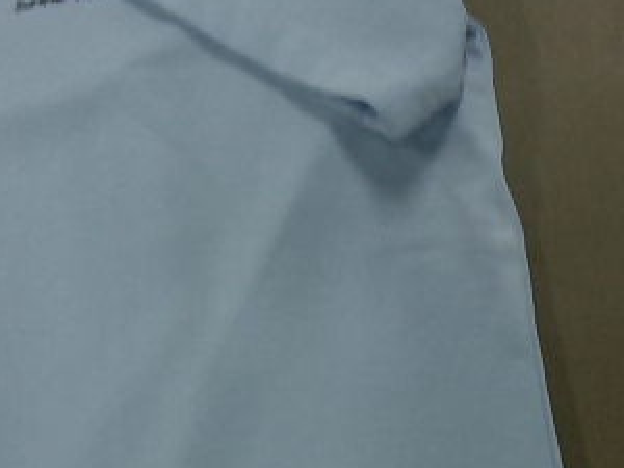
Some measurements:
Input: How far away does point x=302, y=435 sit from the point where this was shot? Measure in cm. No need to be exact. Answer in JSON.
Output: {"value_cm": 31}
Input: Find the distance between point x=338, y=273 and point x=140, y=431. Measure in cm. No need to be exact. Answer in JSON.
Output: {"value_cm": 9}
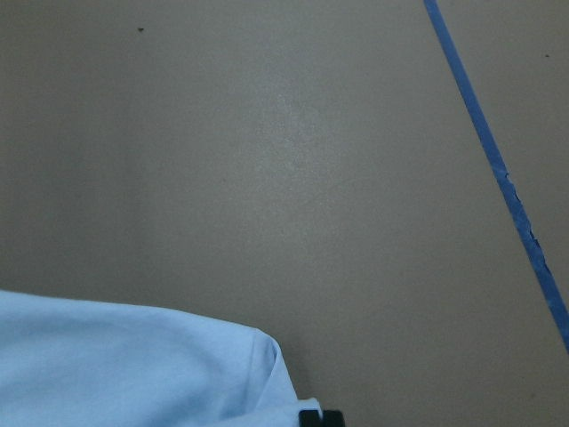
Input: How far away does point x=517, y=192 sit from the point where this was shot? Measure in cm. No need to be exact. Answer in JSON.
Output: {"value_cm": 26}
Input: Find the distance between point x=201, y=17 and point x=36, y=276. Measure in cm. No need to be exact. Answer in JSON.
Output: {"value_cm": 20}
